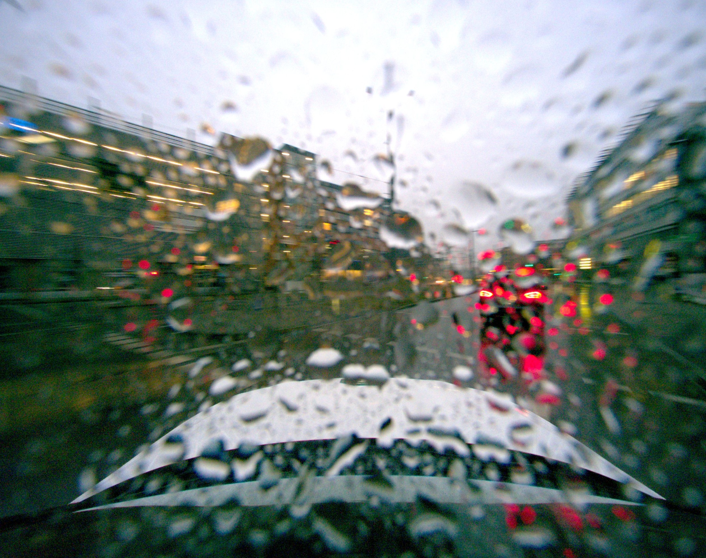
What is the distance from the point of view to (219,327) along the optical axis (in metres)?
7.73

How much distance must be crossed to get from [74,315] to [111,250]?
350 inches

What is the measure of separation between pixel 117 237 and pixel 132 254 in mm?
2703

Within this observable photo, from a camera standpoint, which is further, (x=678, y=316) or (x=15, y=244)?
(x=15, y=244)

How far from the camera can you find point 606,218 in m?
50.8

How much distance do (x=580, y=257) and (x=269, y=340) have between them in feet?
219

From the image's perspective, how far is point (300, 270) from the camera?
1410 cm

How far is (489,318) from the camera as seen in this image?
808 cm

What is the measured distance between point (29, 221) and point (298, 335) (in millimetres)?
42875

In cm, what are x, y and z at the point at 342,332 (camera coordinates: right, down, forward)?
(-43, 153, 744)

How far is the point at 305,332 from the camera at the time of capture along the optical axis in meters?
7.84

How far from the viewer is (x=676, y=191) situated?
32617 millimetres

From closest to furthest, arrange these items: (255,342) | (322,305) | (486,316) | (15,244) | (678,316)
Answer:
(255,342) → (486,316) → (678,316) → (322,305) → (15,244)

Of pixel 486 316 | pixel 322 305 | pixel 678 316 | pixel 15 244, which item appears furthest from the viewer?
pixel 15 244

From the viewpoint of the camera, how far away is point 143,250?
3682cm

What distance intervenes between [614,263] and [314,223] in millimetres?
63016

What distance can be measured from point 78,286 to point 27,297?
4152 mm

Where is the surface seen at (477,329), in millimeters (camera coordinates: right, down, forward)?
(3685, 1597, 8181)

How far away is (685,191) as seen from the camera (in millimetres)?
32480

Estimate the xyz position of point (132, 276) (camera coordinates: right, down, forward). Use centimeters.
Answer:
(-3106, -13, 3643)

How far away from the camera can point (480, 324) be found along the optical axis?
842cm
